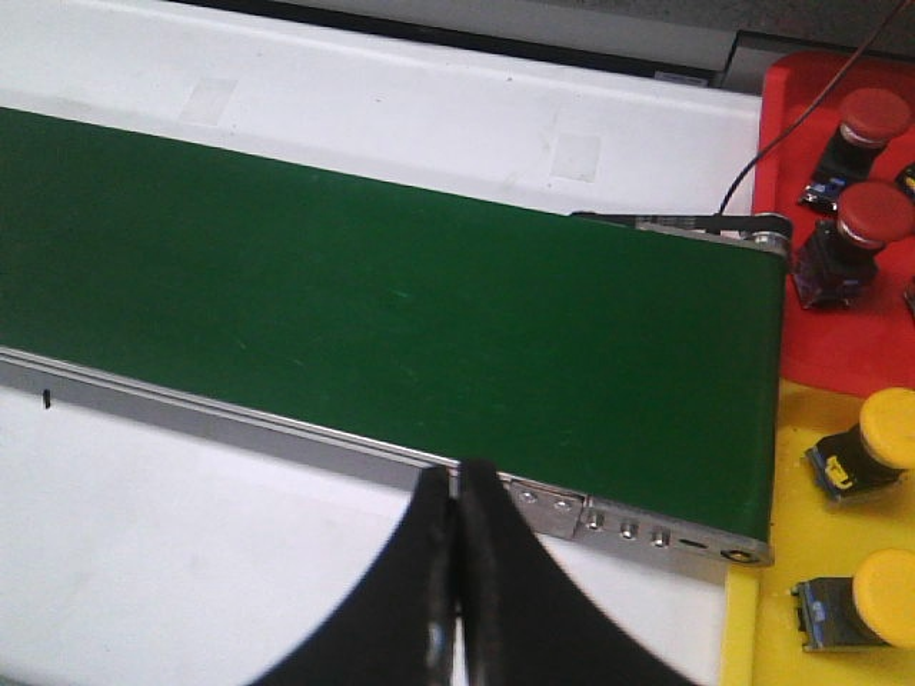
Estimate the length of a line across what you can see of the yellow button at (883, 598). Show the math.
Physical size ≈ 3.3 cm
Opposite edges: (883, 550), (883, 639)
Apparent size = 639 − 550 = 89 px
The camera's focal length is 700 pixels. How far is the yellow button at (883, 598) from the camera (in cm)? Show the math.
Depth = focal length × physical size / apparent size = 700 × 3.3 / 89 = 26.0 cm
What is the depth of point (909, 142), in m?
0.484
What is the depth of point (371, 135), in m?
0.513
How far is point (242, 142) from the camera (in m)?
0.516
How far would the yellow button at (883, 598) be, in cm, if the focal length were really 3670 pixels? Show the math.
Depth = focal length × physical size / apparent size = 3670 × 3.3 / 89 = 136.1 cm
